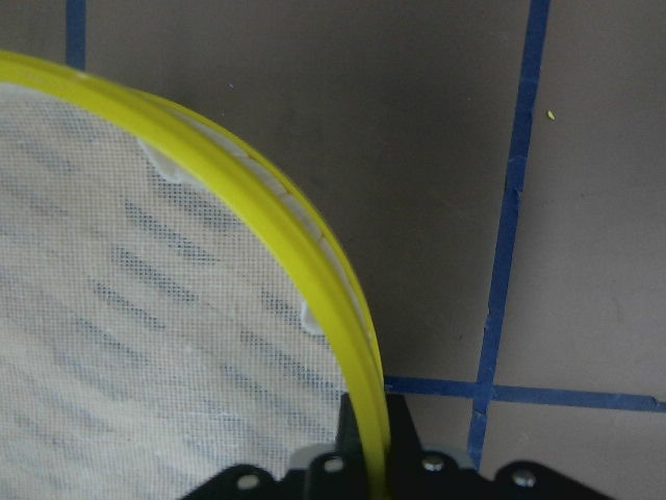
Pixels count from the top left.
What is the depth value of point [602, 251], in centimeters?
27.2cm.
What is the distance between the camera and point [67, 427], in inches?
I'd say 6.5in.
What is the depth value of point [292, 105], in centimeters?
25.7cm.
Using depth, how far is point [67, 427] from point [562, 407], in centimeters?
It comes to 26.2cm.
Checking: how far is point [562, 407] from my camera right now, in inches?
Roughly 11.4in.
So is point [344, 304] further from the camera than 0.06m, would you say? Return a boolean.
True
